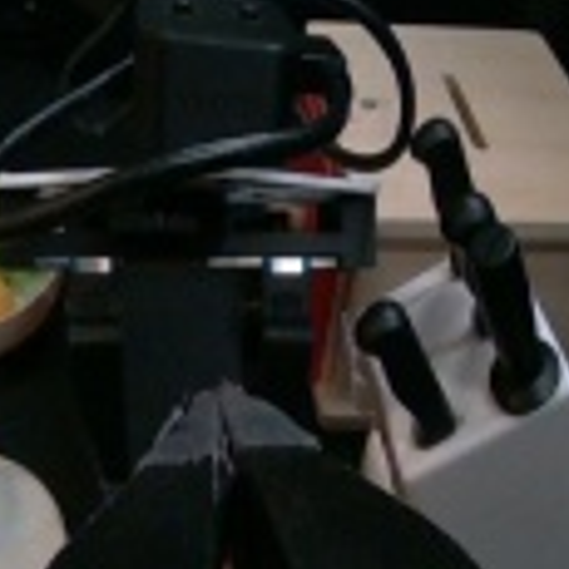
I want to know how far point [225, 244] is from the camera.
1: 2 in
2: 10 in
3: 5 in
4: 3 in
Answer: 2
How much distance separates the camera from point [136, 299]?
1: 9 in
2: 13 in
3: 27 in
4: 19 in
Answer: 1
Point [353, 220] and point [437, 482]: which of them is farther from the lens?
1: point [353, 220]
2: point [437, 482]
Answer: 2
